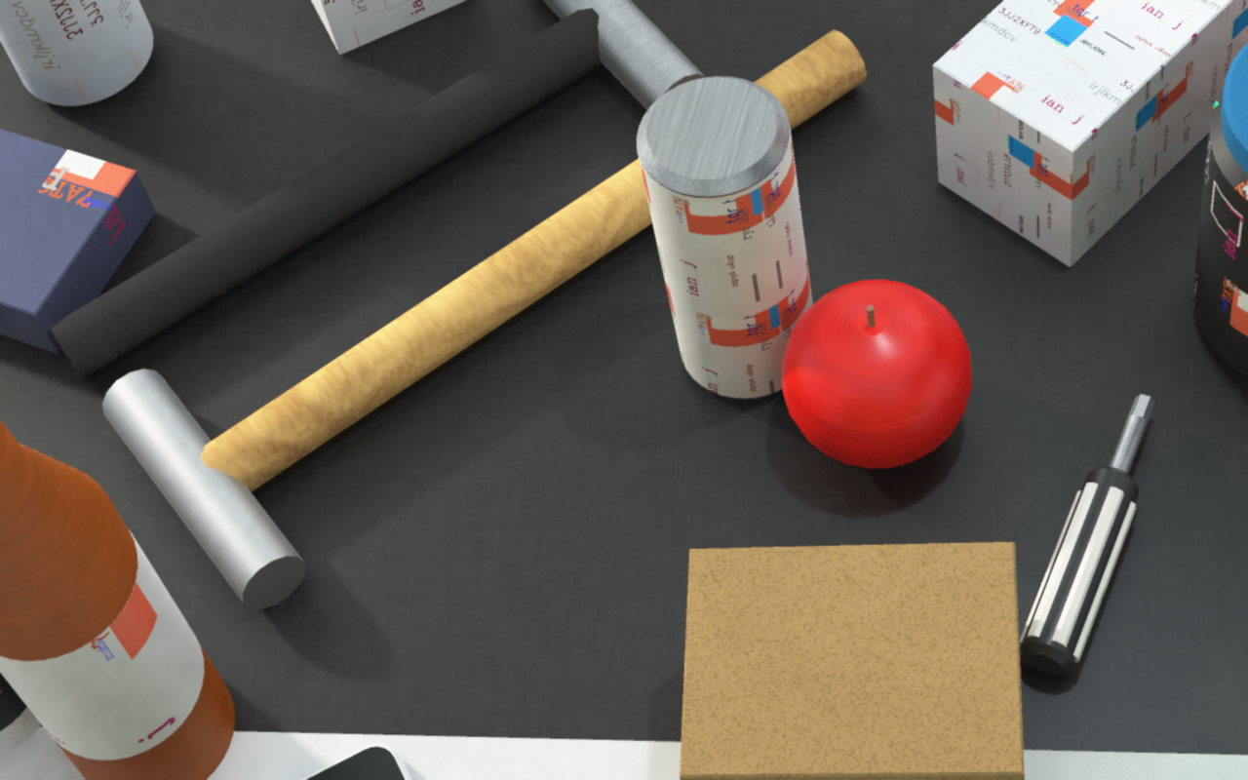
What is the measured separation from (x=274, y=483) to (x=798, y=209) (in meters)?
0.23

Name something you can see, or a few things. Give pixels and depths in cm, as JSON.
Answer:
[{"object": "hammer", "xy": [395, 358], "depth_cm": 91.9}, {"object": "can", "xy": [726, 229], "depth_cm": 82.0}]

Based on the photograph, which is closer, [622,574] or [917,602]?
[917,602]

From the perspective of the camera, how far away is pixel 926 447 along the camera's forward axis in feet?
2.81

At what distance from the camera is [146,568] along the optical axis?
2.571ft

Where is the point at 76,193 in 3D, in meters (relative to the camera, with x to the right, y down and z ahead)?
(-0.225, -0.081, 0.981)

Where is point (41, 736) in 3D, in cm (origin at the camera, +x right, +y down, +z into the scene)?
(-21.4, 12.7, 87.6)

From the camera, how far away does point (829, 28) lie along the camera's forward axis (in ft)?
3.32

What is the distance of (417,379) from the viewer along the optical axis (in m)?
0.93

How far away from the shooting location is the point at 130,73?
3.410 ft

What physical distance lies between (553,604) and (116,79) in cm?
33.0

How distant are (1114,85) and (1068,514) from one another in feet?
0.52

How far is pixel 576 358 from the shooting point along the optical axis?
3.069ft

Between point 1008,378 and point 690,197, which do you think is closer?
point 690,197

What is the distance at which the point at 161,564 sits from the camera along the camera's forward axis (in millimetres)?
910

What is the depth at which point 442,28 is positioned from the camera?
41.04 inches

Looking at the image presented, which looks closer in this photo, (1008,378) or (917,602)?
(917,602)
